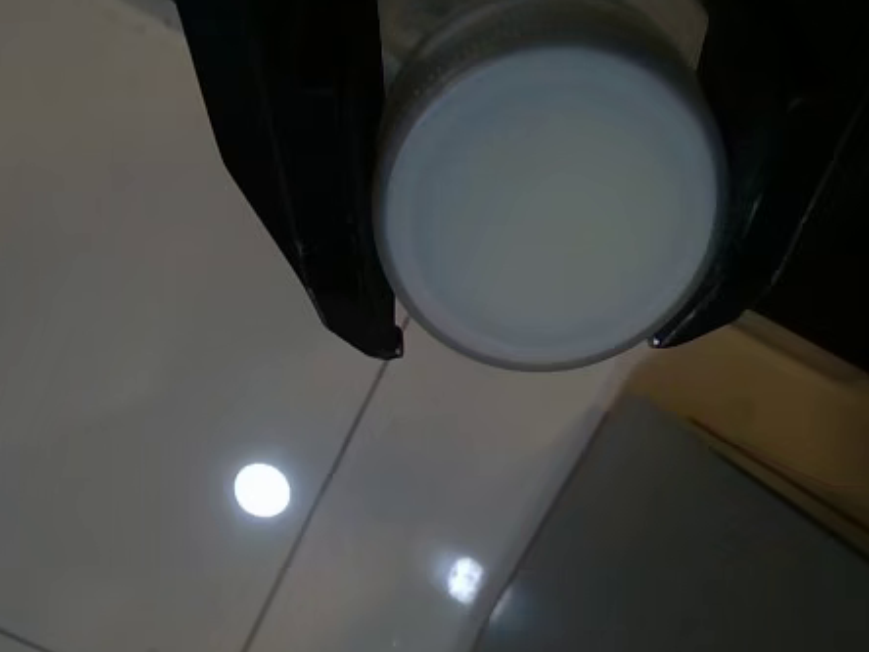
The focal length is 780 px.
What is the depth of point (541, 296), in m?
0.082
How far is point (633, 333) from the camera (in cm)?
8.5
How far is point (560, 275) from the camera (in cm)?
8.0
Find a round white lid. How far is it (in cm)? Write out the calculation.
Pixel: (547, 214)
Endpoints: (380, 206), (719, 206)
Apparent size = 719 - 380 = 339 px
Actual size ≈ 3.3 cm
Distance = focal length × actual size / apparent size = 780 × 3.3 / 339 = 7.6 cm
